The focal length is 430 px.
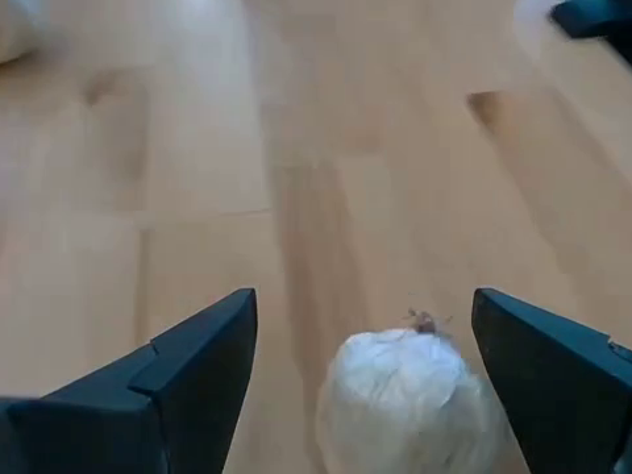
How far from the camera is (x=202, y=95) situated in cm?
19.4

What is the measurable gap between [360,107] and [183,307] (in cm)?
11.4

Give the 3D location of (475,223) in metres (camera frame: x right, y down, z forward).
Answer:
(0.057, -0.005, 0.151)

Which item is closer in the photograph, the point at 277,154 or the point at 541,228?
the point at 541,228

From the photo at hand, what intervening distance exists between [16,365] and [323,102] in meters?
0.148

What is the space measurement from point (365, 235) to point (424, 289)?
0.091 feet

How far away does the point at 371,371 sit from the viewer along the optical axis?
3.43 inches

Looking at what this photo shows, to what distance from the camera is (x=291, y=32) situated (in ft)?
0.732

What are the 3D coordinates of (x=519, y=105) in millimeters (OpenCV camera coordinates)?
(91, -59, 188)

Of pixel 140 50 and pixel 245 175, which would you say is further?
pixel 140 50

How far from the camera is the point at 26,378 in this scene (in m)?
0.122

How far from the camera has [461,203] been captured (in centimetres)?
15.7

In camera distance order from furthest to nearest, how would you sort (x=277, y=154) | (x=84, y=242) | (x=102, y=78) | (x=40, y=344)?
1. (x=102, y=78)
2. (x=277, y=154)
3. (x=84, y=242)
4. (x=40, y=344)

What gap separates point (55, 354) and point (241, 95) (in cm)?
12.7

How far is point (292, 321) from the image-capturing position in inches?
5.14

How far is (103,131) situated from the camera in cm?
18.1

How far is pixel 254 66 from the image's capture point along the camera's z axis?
20.6 cm

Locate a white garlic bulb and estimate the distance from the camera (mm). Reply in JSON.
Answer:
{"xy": [403, 408], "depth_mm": 81}
